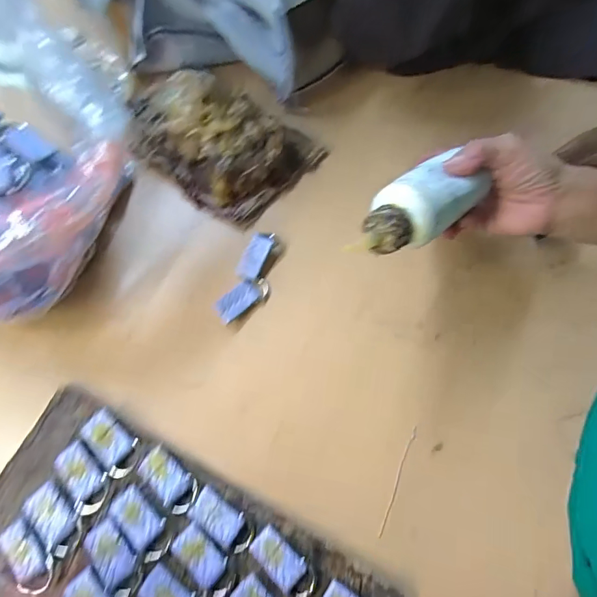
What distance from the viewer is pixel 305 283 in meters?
0.355

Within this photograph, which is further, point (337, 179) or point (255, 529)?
point (337, 179)

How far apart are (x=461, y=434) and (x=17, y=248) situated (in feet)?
1.078

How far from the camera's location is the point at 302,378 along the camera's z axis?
32.6 cm

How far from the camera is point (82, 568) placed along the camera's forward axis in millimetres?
276

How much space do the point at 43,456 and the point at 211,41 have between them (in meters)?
0.385

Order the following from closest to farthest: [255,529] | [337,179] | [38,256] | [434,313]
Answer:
[38,256]
[255,529]
[434,313]
[337,179]

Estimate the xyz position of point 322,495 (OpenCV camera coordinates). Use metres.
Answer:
(0.017, 0.141, 0.294)

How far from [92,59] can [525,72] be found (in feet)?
1.449

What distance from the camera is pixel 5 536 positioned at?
27.7cm

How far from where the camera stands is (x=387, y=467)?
306mm

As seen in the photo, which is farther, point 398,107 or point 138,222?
point 398,107

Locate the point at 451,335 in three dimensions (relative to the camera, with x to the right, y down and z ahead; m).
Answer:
(0.129, 0.031, 0.346)

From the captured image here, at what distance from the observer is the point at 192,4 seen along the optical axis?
36.0 cm

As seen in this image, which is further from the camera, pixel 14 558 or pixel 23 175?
pixel 23 175

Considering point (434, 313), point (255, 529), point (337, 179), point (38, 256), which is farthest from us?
point (337, 179)

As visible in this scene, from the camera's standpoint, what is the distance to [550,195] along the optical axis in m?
0.290

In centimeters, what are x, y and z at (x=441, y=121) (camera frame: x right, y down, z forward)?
(14.9, -18.3, 42.6)

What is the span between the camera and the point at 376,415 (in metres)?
0.317

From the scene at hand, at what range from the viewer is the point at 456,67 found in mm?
434

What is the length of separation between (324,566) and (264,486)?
0.065m

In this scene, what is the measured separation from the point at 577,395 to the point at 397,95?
31.8 cm

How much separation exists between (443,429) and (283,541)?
0.144 meters
